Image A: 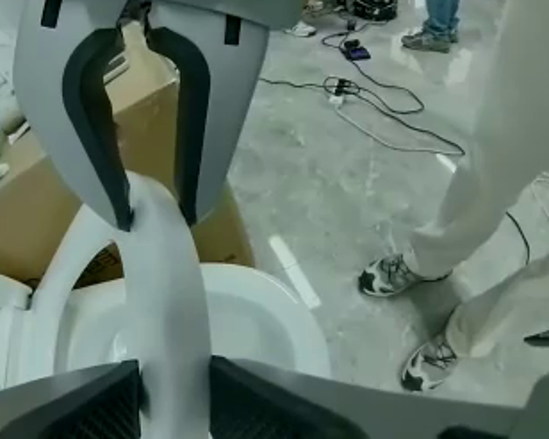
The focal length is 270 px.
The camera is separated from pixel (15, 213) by 0.287 metres.
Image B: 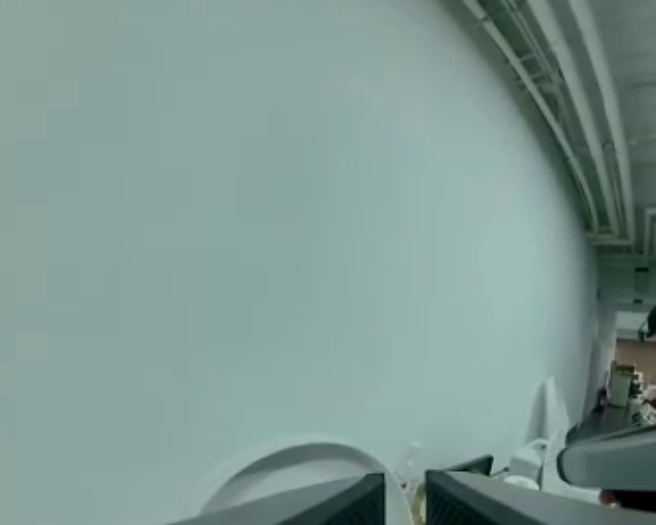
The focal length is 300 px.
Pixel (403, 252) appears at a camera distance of 0.776 metres.
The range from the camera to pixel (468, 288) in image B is 0.953 metres.
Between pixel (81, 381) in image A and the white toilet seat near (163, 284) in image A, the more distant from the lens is the white toilet seat near (163, 284) in image A.
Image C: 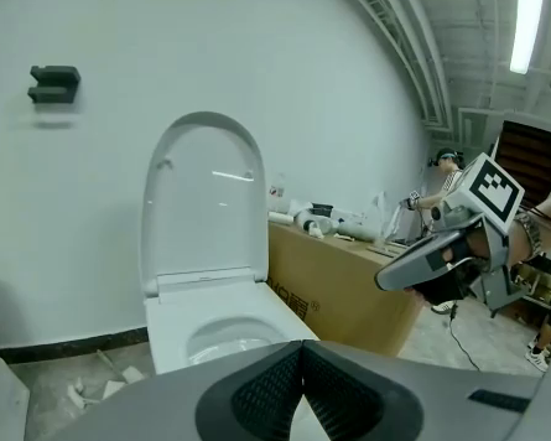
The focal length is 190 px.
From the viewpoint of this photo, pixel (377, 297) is 0.375 metres away.
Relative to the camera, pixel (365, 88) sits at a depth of 1.344 metres.
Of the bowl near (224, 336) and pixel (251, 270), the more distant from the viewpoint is pixel (251, 270).
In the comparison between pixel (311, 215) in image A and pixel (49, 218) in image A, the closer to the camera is pixel (49, 218) in image A.
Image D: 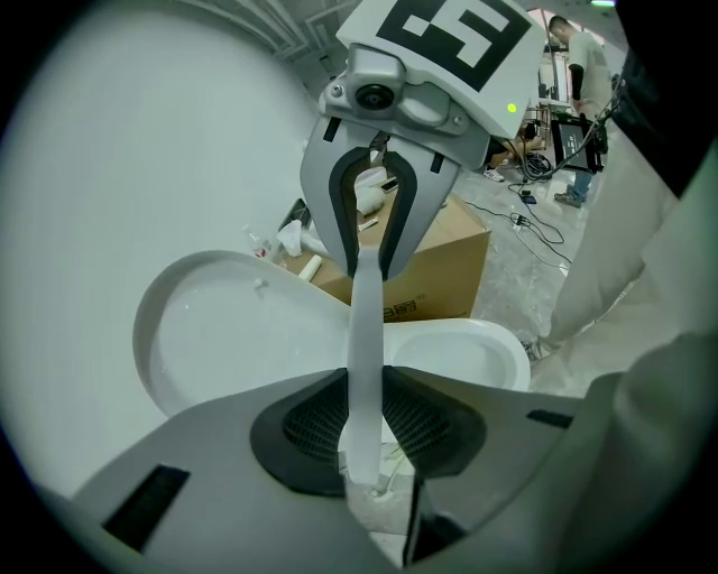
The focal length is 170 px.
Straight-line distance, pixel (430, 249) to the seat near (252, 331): 0.449 metres.
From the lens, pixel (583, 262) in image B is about 2.377 metres away.
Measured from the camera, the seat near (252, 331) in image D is 0.298 metres away.
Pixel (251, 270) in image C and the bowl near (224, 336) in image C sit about 0.234 metres from each other.
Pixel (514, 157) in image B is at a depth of 1.296 metres.
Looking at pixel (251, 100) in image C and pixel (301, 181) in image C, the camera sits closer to pixel (251, 100) in image C.
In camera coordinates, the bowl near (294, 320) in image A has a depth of 0.353 metres.
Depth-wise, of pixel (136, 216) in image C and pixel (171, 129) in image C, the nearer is pixel (171, 129) in image C.
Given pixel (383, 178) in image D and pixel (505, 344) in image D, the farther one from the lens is pixel (383, 178) in image D.
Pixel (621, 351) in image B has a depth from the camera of 3.422 metres.
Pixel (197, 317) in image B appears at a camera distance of 0.496 metres.
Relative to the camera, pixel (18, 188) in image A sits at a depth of 0.270 metres.
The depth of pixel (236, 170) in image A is 1.093 metres.
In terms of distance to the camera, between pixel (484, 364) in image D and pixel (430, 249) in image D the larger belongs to pixel (484, 364) in image D.
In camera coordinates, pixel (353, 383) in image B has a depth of 0.652 metres.
